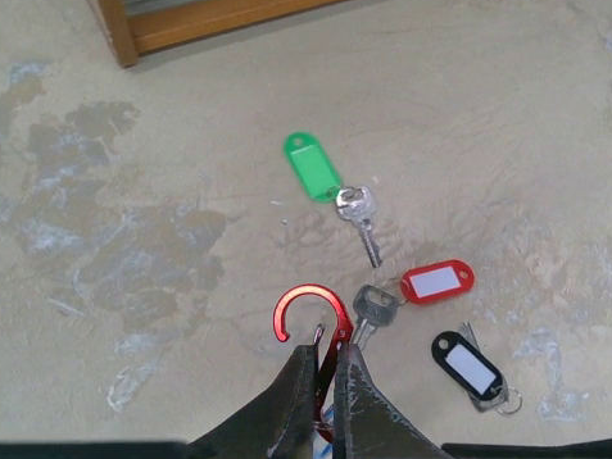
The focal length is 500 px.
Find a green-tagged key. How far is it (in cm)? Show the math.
Location: (312, 164)
Endpoints: (295, 134), (331, 200)
Span in the image = √((331 - 295)² + (200 - 134)²) = 75 px
True span ≈ 4.8 cm
Depth = focal length · true span / span in the image = 500 · 4.8 / 75 = 32.0 cm
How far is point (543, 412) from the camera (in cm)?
29.8
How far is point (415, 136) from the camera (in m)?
0.326
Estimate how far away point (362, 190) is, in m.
0.306
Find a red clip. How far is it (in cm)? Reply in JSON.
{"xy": [343, 332], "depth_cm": 14.5}
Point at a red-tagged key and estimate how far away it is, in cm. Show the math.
Location: (445, 280)
Endpoints: (433, 265), (442, 298)
Span in the image = √((442 - 433)² + (298 - 265)²) = 34 px
True span ≈ 2.1 cm
Depth = focal length · true span / span in the image = 500 · 2.1 / 34 = 30.9 cm
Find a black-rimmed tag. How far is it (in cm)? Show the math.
Location: (457, 357)
Endpoints: (436, 337), (500, 396)
Span in the image = √((500 - 436)² + (396 - 337)²) = 87 px
True span ≈ 5.0 cm
Depth = focal length · true span / span in the image = 500 · 5.0 / 87 = 28.7 cm
